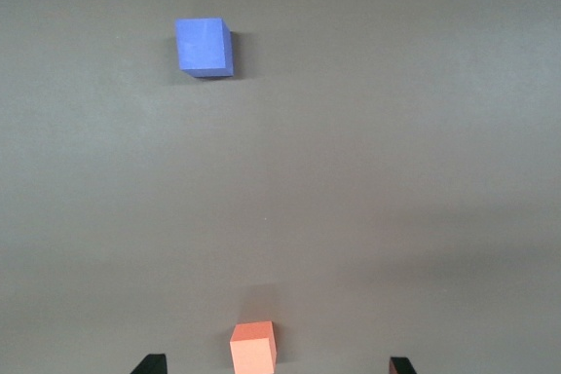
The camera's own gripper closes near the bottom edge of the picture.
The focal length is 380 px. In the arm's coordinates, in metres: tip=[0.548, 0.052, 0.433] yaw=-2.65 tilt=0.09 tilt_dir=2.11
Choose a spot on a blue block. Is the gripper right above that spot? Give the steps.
Blue block: pixel (203, 39)
Going straight down, the gripper lands at: (295, 209)
Gap right in the picture ≈ -0.112 m
Gap up in the picture ≈ 0.229 m
Picture right, in the arm's axes = (cos(yaw), sin(yaw)) = (cos(-2.65), sin(-2.65)) = (-0.882, -0.472)
Picture up, in the arm's axes = (-sin(yaw), cos(yaw)) = (0.472, -0.882)
Move = gap right * picture right + gap up * picture up = -0.112 * (-0.882, -0.472) + 0.229 * (0.472, -0.882) = (0.207, -0.149) m
Goal = tip + move = (0.548, 0.052) + (0.207, -0.149) = (0.755, -0.097) m
Distance to move = sqrt(0.207^2 + (-0.149)^2) = 0.255 m
Lined up (within 0.02 m)? 0.255 >= 0.02, so no
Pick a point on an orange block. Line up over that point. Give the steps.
Orange block: pixel (252, 342)
Going straight down, the gripper lands at: (295, 209)
Gap right in the picture ≈ -0.068 m
Gap up in the picture ≈ -0.199 m
Picture right, in the arm's axes = (cos(yaw), sin(yaw)) = (cos(-2.65), sin(-2.65)) = (-0.882, -0.472)
Picture up, in the arm's axes = (-sin(yaw), cos(yaw)) = (0.472, -0.882)
Move = gap right * picture right + gap up * picture up = -0.068 * (-0.882, -0.472) + (-0.199) * (0.472, -0.882) = (-0.034, 0.208) m
Goal = tip + move = (0.548, 0.052) + (-0.034, 0.208) = (0.514, 0.260) m
Distance to move = sqrt((-0.034)^2 + 0.208^2) = 0.211 m
Lined up before the move (within 0.02 m)? 0.211 >= 0.02, so no
